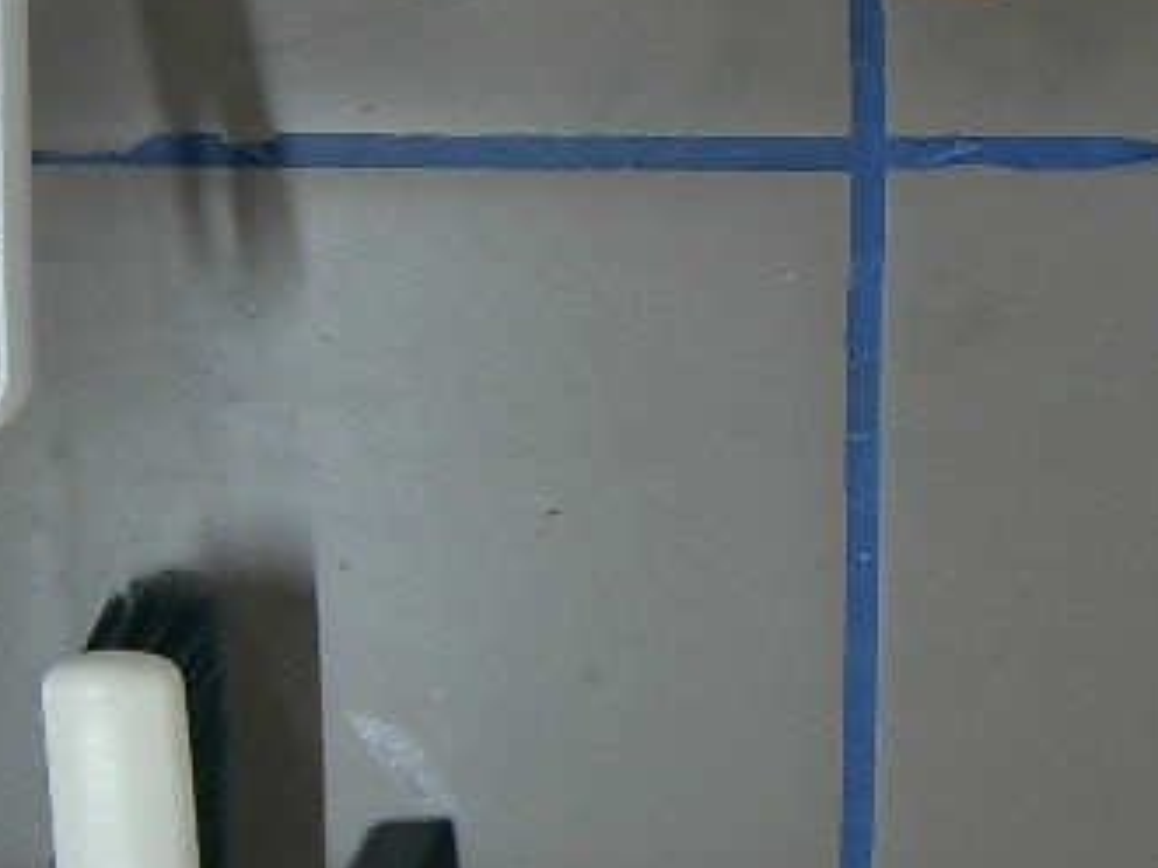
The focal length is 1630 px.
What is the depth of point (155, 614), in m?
0.494
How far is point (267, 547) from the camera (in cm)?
49.6
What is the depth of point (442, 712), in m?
0.502
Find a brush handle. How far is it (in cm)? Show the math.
Location: (120, 754)
Edge pixels: (58, 865), (198, 854)
Span in pixels = sqrt((198 - 58)**2 + (865 - 854)**2) = 140 px
Actual span ~ 3.8 cm
Distance from the camera = focal length * actual span / span in pixels = 1630 * 3.8 / 140 = 44.2 cm
